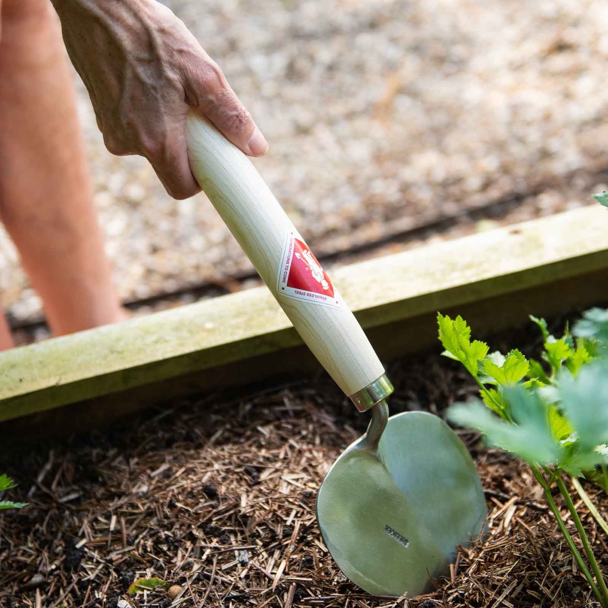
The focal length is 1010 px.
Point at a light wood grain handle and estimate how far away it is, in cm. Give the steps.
Location: (283, 253)
Endpoints: (188, 117), (366, 384)
Size in pixels = √((366 - 188)² + (384 - 117)²) = 321 px
Actual size ≈ 17.2 cm
Distance = focal length × actual size / size in pixels = 1010 × 17.2 / 321 = 54.1 cm
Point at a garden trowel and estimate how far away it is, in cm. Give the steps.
Location: (398, 454)
Endpoints: (197, 115), (437, 574)
Size in pixels = √((437 - 197)² + (574 - 115)²) = 518 px
Actual size ≈ 28.2 cm
Distance = focal length × actual size / size in pixels = 1010 × 28.2 / 518 = 55.0 cm
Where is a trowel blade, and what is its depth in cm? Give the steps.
Location: (401, 506)
Endpoints: (355, 583), (448, 426)
Size in pixels = √((448 - 355)² + (583 - 426)²) = 182 px
Actual size ≈ 10.1 cm
Distance = focal length × actual size / size in pixels = 1010 × 10.1 / 182 = 56.0 cm
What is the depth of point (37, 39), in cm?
71.0
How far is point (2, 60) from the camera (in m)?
0.704
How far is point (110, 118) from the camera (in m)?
0.554
